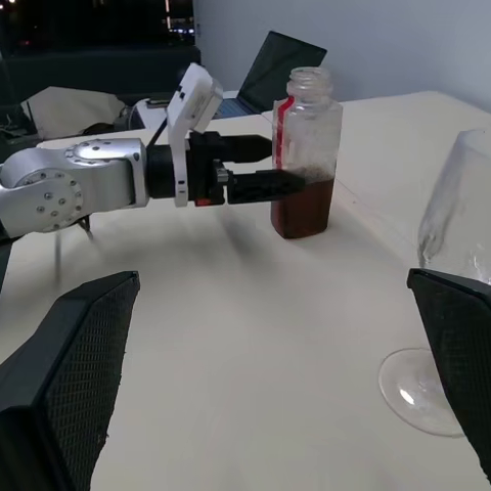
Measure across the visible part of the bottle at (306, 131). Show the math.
True size: about 15.5 cm
Endpoints: (305, 237), (308, 67)
Size in the image = sqrt((308 - 305)^2 + (237 - 67)^2) = 170 px
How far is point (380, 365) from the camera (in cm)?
27.7
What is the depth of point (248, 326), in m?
0.31
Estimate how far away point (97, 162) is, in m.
0.32
